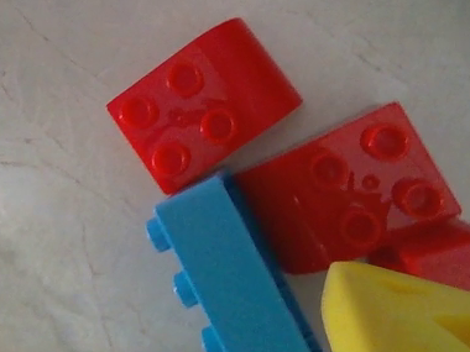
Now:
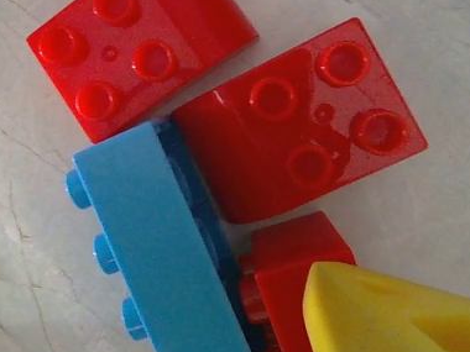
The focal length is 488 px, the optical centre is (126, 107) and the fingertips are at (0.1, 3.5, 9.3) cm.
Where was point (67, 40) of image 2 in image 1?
[144, 107]
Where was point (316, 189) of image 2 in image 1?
[366, 248]
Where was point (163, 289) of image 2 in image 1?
[237, 320]
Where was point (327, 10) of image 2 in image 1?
[360, 78]
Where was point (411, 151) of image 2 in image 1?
[447, 216]
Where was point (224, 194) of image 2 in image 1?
[284, 244]
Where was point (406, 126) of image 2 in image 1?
[442, 195]
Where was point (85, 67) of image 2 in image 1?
[159, 131]
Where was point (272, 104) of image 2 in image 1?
[327, 174]
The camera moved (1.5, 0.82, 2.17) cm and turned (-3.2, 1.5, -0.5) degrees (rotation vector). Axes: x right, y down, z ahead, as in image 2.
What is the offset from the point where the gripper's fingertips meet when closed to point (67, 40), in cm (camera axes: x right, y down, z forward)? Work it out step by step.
Match in image 1: (144, 107)
Lens distortion: small
With the camera's turn undone = (144, 107) rotated by (3.2, -1.5, 0.5) degrees = (131, 80)
Parallax in x = 131 − 67 = 64 px
Pixels from centre = 131 − 126 = 5 px
Depth = (focal length × move right − pixels from centre × move ahead) / parallax = (488 × 1.5 − 5 × 2.17) / 64 = (732 − 10.85) / 64 = 721.15 / 64 = 11.3 cm
Right of the camera = (x − centre x) × depth / focal length = (67 − 126) × 11.3 / 488 = -1.4 cm
Down from the camera = (y − centre y) × depth / focal length = (40 − 107) × 11.3 / 488 = -1.6 cm
Offset = (right, down, depth) − fingertips = (-1.4, -1.6, 11.3) − (0.1, 3.5, 9.3) = (-1.5, -5.1, 2.0) cm
Between the fingers? no
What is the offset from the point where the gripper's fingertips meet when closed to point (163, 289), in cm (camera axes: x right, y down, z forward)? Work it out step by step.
Match in image 1: (237, 320)
Lens distortion: small
With the camera's turn undone = (237, 320) rotated by (3.2, -1.5, 0.5) degrees = (220, 288)
Parallax in x = 220 − 163 = 57 px
Pixels from centre = 220 − 126 = 94 px
Depth = (focal length × move right − pixels from centre × move ahead) / parallax = (488 × 1.5 − 94 × 2.17) / 57 = (732 − 203.98) / 57 = 528.02 / 57 = 9.3 cm
Right of the camera = (x − centre x) × depth / focal length = (163 − 126) × 9.3 / 488 = 0.7 cm
Down from the camera = (y − centre y) × depth / focal length = (289 − 107) × 9.3 / 488 = 3.5 cm
Offset = (right, down, depth) − fingertips = (0.7, 3.5, 9.3) − (0.1, 3.5, 9.3) = (0.6, 0.0, 0.0) cm
Between the fingers? yes
